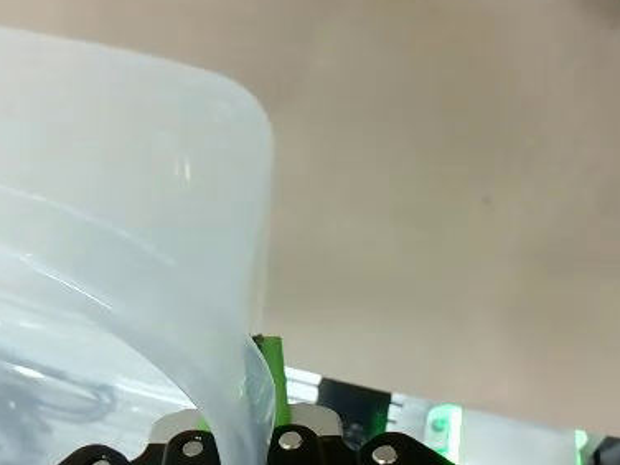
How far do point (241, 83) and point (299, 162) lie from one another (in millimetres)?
53

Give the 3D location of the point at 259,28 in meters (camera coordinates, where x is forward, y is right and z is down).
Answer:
(0.284, -0.023, -0.101)

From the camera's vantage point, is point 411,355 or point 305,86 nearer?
point 305,86

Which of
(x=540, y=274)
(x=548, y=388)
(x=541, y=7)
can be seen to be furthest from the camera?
(x=548, y=388)

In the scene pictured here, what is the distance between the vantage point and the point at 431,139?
304 mm

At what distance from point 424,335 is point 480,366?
4.8 cm

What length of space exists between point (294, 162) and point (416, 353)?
0.510 ft

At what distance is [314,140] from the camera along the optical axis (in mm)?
315

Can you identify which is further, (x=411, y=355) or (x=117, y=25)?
(x=411, y=355)

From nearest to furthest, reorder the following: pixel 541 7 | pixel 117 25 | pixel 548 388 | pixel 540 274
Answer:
pixel 541 7 < pixel 117 25 < pixel 540 274 < pixel 548 388

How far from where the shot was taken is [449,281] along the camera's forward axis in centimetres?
35.1

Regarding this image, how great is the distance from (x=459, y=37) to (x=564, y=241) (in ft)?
0.43

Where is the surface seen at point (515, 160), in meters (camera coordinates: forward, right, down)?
(0.303, 0.109, -0.037)

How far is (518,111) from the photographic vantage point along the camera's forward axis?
0.943 feet

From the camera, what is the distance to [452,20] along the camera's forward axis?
0.27 meters

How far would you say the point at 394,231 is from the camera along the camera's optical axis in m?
0.34

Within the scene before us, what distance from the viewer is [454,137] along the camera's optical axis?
0.30 metres

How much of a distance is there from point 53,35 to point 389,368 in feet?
0.98

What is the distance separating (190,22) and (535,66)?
173mm

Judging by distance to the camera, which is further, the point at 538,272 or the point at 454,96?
the point at 538,272

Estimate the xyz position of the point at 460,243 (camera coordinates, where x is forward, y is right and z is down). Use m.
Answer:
(0.336, 0.086, 0.006)

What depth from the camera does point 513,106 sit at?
0.29 metres

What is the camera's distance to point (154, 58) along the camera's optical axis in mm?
300
